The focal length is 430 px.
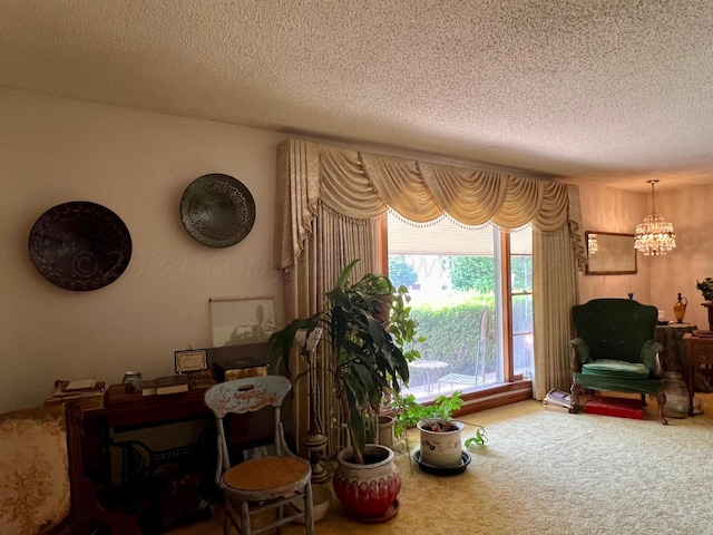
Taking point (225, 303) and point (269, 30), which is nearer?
point (269, 30)

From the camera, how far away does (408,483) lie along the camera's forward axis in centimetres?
283

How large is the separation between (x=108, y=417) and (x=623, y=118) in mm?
3678

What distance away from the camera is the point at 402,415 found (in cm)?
334

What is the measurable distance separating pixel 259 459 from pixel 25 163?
2092mm

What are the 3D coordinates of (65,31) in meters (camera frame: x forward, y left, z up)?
(1.86, 1.25, 1.01)

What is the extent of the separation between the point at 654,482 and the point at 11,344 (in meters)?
3.96

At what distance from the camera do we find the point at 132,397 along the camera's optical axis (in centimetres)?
231

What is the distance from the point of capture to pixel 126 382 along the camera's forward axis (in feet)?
7.91

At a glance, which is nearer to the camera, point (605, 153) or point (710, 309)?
point (605, 153)

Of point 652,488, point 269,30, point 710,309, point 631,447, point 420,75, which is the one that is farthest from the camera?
point 710,309

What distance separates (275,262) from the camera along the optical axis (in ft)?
10.4

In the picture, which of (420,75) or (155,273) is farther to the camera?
(155,273)

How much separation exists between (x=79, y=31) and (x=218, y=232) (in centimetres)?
137

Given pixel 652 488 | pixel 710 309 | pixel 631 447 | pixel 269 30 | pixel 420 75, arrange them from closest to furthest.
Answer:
pixel 269 30 < pixel 420 75 < pixel 652 488 < pixel 631 447 < pixel 710 309

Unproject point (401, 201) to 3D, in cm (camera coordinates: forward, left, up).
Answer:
(363, -38, 55)

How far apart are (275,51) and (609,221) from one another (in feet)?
16.3

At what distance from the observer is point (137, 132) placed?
2744 millimetres

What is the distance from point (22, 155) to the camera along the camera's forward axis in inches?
96.0

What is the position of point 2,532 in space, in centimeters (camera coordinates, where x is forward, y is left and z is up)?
(157, 128, -96)

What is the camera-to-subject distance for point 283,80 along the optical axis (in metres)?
2.36

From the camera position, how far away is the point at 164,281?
2814 mm

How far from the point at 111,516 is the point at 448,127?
117 inches
